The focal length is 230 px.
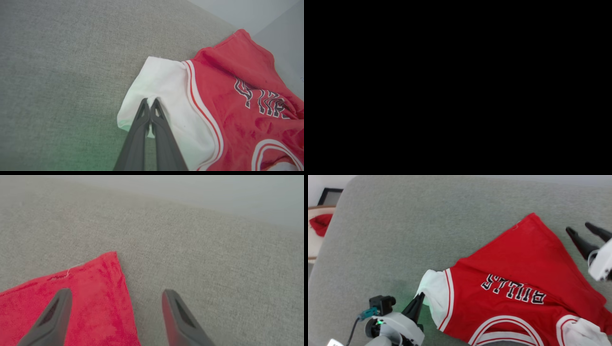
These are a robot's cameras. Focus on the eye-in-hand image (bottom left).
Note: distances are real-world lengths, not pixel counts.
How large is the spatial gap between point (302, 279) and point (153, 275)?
0.470ft

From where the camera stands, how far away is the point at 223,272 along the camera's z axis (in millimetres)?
248

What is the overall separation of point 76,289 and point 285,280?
0.205 metres

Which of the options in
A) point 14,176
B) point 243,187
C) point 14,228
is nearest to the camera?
point 14,228

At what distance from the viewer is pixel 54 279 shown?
0.783 ft

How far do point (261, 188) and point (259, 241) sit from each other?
19.6 cm

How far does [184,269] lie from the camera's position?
0.815ft

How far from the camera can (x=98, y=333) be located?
207 millimetres

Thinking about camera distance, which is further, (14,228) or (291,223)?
(291,223)

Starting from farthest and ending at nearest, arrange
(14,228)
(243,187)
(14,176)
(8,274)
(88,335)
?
(243,187), (14,176), (14,228), (8,274), (88,335)

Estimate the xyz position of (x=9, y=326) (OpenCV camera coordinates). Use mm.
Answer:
(-141, 67, 211)

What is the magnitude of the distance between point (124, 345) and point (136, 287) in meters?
0.057

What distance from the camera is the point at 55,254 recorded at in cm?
26.0

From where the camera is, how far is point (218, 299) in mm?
229

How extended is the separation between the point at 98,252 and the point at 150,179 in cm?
28.0

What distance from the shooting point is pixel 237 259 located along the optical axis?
259mm

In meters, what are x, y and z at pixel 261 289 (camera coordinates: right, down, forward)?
(0.102, 0.027, 0.239)

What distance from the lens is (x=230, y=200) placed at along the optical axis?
470 mm

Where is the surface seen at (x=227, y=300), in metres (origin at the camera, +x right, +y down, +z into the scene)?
(0.069, 0.037, 0.229)

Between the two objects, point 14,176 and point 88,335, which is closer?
point 88,335

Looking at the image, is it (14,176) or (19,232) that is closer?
(19,232)

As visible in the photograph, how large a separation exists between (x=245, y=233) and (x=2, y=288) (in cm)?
28.2

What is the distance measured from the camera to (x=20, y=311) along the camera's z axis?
0.718 feet
